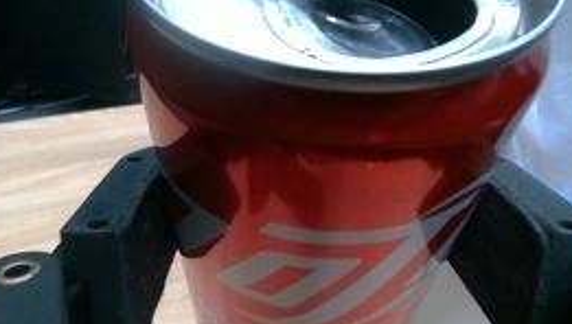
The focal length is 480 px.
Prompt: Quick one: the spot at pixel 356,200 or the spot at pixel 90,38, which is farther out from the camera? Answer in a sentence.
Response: The spot at pixel 90,38 sits farther back.

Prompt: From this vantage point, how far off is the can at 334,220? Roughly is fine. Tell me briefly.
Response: Depth: 0.06 m.

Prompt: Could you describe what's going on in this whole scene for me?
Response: A red drink can with a silver rim and pale geometric markings sits between two black gripper fingers. Its top is open, and a light wooden surface shows behind it on the left. The upper left of the background is dark, while the right side is pale.

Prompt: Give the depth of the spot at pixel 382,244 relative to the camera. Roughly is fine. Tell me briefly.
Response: 0.07 m, roughly.

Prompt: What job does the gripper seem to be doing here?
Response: It seems to be grasping a drink can.

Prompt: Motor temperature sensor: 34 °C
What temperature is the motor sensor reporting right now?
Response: 34 °C

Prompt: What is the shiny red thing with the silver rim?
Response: An opened drink can.

